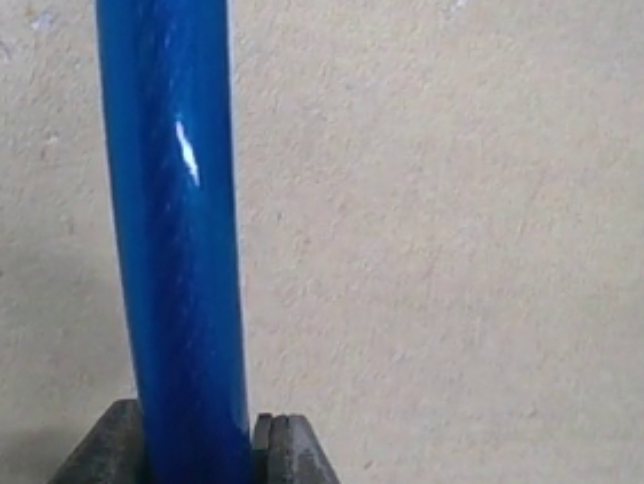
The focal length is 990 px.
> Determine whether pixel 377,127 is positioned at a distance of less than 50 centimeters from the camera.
Yes
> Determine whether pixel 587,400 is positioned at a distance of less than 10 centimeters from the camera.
No
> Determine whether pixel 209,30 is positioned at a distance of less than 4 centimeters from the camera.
No
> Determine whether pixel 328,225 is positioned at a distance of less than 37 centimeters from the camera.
Yes
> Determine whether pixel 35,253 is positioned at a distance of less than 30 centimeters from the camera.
Yes
